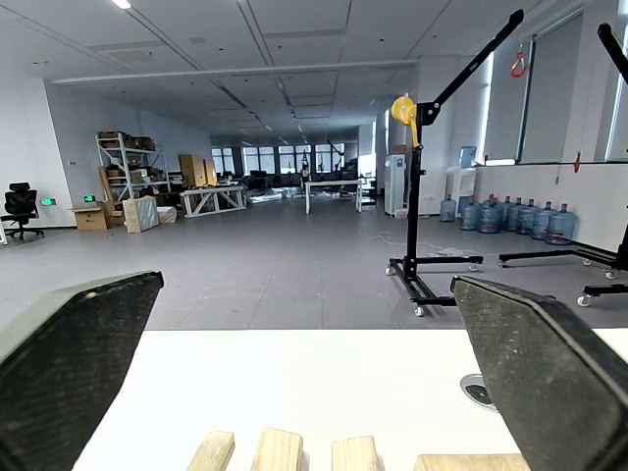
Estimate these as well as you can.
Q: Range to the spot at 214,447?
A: 10.2 in
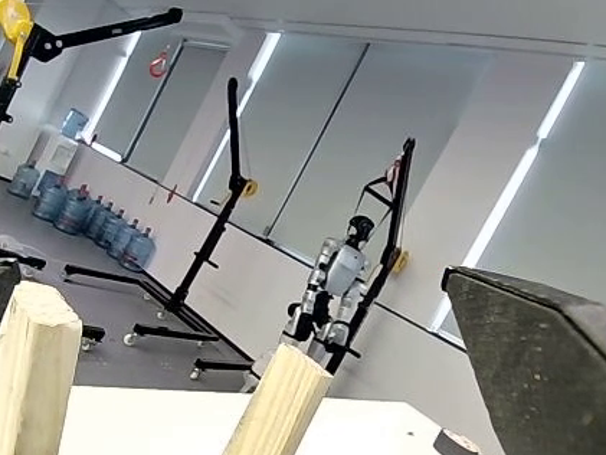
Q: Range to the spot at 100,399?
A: 20.7 in
